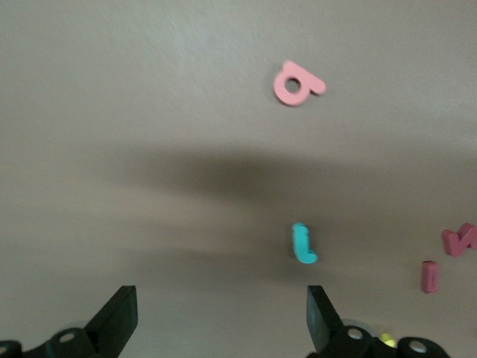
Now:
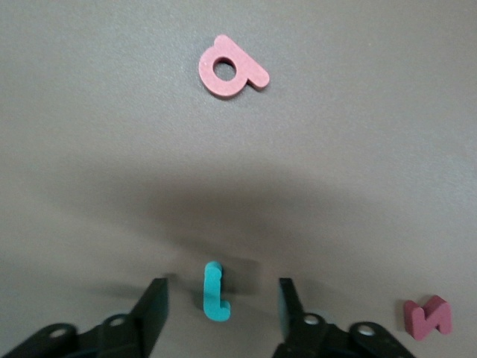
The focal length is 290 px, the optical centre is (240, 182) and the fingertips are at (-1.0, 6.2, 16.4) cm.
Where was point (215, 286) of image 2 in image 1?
[303, 238]
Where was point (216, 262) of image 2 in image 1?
[302, 223]
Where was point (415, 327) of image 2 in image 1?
[452, 248]
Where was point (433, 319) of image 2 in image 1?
[465, 240]
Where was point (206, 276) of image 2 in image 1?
[295, 232]
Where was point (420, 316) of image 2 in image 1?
[455, 239]
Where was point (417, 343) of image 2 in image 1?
[455, 258]
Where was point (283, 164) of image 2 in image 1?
[341, 146]
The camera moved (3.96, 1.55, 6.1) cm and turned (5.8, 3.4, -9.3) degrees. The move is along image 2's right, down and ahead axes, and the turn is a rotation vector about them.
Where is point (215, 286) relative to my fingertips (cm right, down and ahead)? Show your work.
In image 1: (303, 238)
Lens distortion: small
Without the rotation = (303, 238) rotated by (-5.8, -3.4, 9.3) degrees = (274, 277)
Parallax in x = 274 - 215 = 59 px
Pixels from centre = 274 - 240 = 34 px
Depth = (focal length * move right - pixels from centre * move ahead) / parallax = (290 * 3.96 - 34 * 6.1) / 59 = (1148.4 - 207.4) / 59 = 941 / 59 = 15.9 cm
Right of the camera = (x - centre x) * depth / focal length = (215 - 240) * 15.9 / 290 = -1.4 cm
Down from the camera = (y - centre y) * depth / focal length = (286 - 182) * 15.9 / 290 = 5.7 cm
Offset = (right, down, depth) - fingertips = (-1.4, 5.7, 15.9) - (-1.0, 6.2, 16.4) = (-0.4, -0.5, -0.5) cm
Is that point where the fingertips would close? yes
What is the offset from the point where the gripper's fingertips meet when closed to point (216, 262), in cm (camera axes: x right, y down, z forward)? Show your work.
In image 1: (302, 223)
Lens distortion: small
Without the rotation = (302, 223) rotated by (-5.8, -3.4, 9.3) degrees = (276, 261)
Parallax in x = 276 - 216 = 60 px
Pixels from centre = 276 - 240 = 36 px
Depth = (focal length * move right - pixels from centre * move ahead) / parallax = (290 * 3.96 - 36 * 6.1) / 60 = (1148.4 - 219.6) / 60 = 928.8 / 60 = 15.5 cm
Right of the camera = (x - centre x) * depth / focal length = (216 - 240) * 15.5 / 290 = -1.3 cm
Down from the camera = (y - centre y) * depth / focal length = (262 - 182) * 15.5 / 290 = 4.3 cm
Offset = (right, down, depth) - fingertips = (-1.3, 4.3, 15.5) - (-1.0, 6.2, 16.4) = (-0.3, -1.9, -0.9) cm
Is that point where the fingertips would close? no
